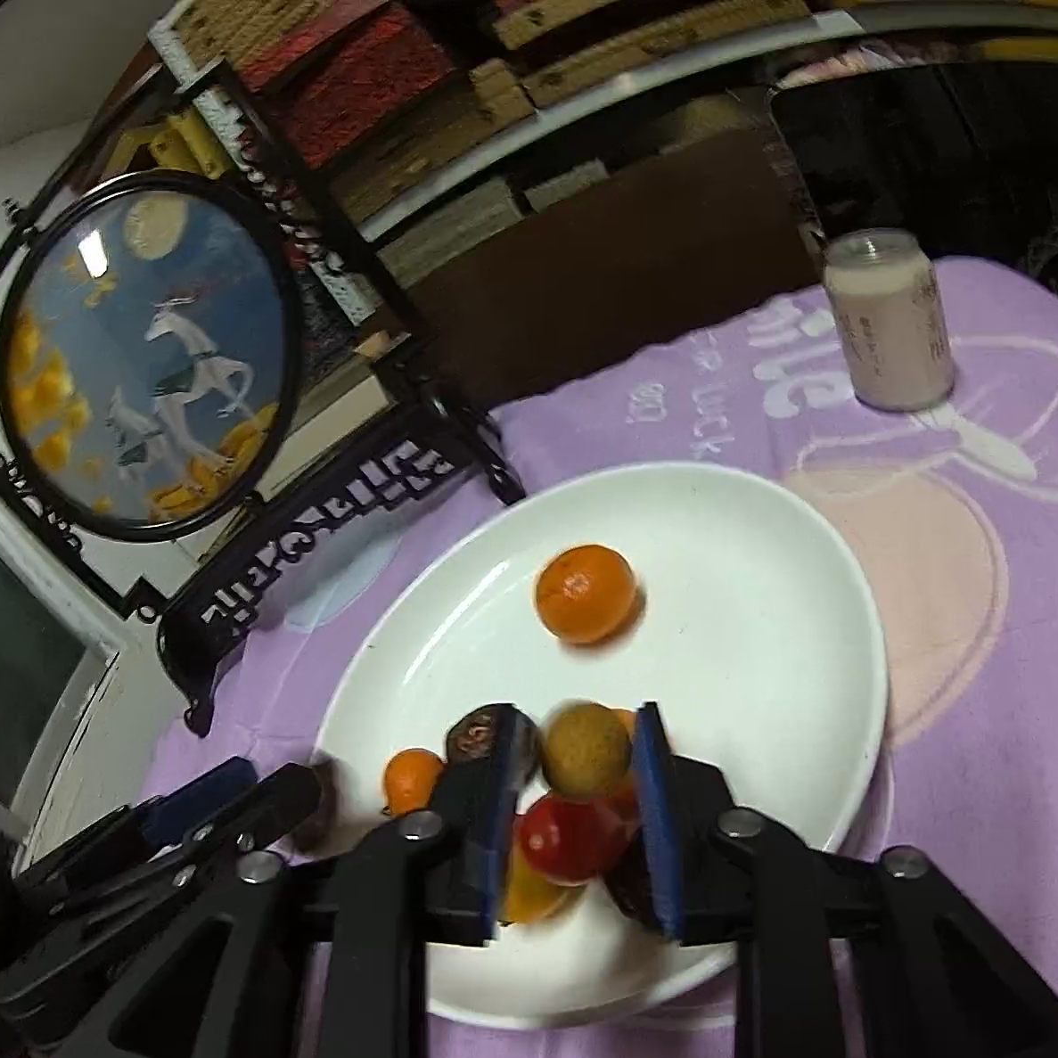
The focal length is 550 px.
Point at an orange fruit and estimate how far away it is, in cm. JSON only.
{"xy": [587, 593], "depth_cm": 22.8}
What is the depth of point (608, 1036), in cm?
13.1
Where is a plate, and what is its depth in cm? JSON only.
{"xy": [756, 641], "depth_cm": 20.4}
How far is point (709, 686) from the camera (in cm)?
20.4
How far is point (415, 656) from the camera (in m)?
0.289
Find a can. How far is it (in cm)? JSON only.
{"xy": [880, 279], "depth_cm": 20.9}
